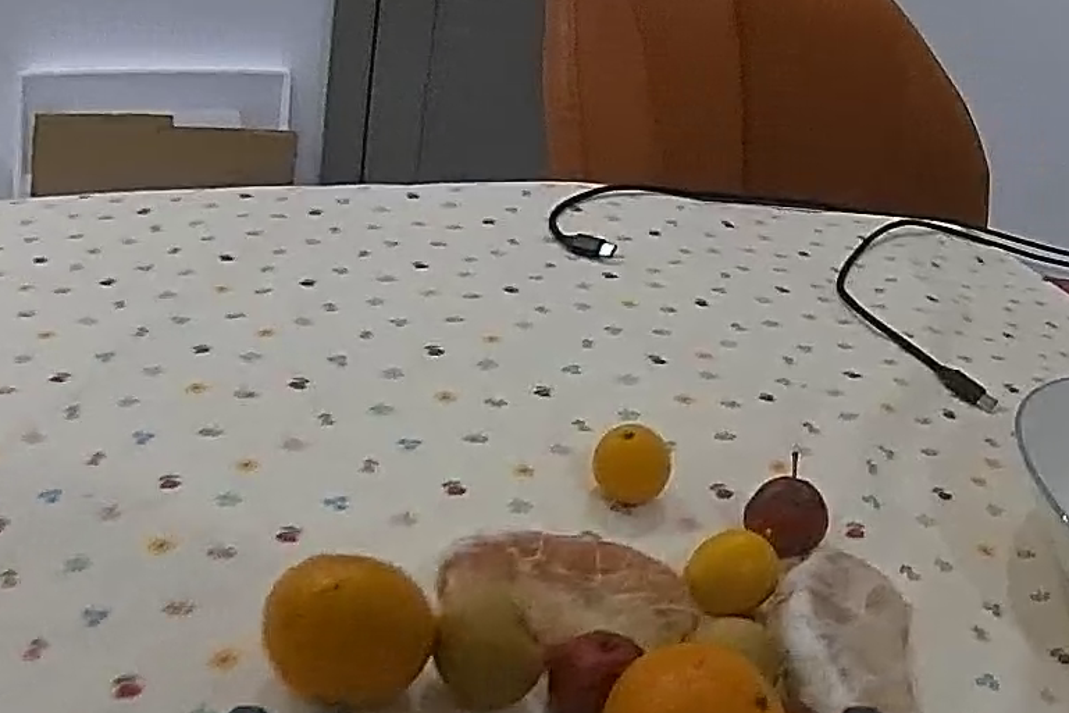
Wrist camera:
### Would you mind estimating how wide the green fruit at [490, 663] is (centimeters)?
2.4

